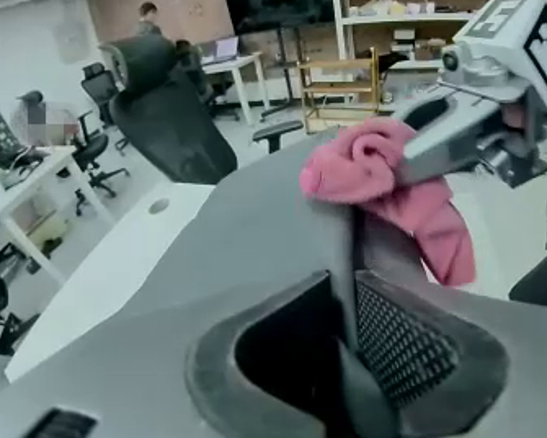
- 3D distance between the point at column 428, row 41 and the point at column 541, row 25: 276.7 centimetres.
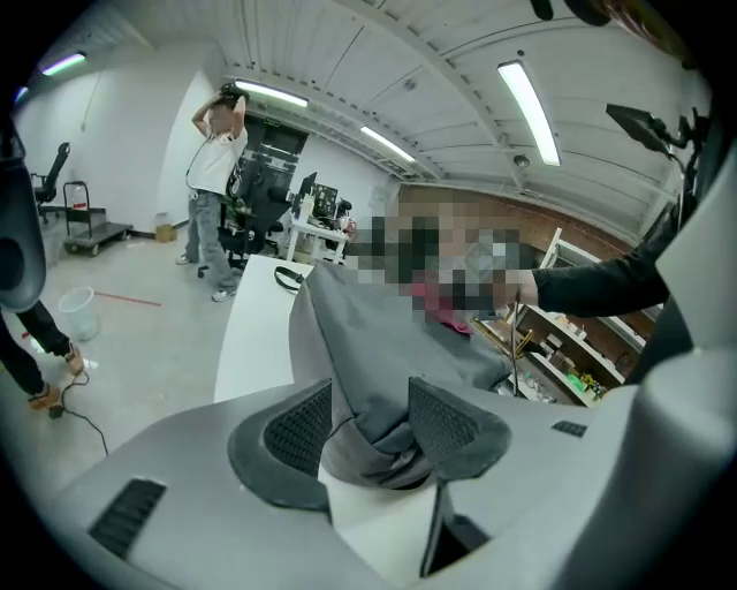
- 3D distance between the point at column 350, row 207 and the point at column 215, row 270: 240.4 centimetres.
